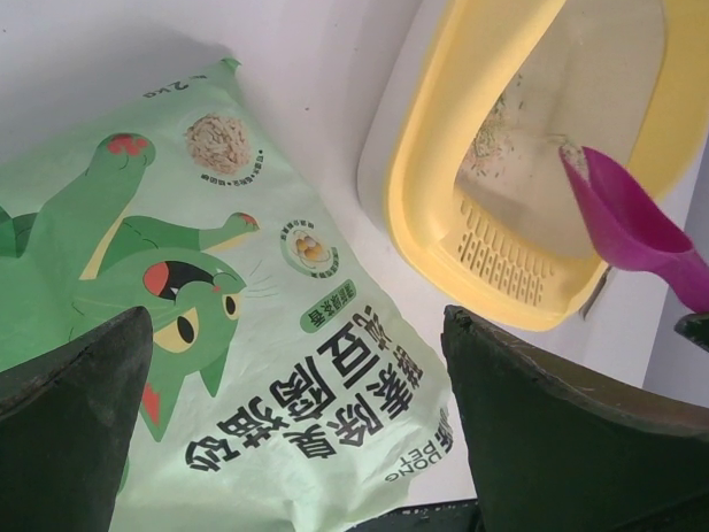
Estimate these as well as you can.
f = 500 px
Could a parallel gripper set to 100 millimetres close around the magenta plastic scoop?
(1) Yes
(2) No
(1)

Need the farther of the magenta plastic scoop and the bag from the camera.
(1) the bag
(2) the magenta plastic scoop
(2)

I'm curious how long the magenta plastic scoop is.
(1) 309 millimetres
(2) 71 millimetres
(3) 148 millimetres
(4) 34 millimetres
(3)

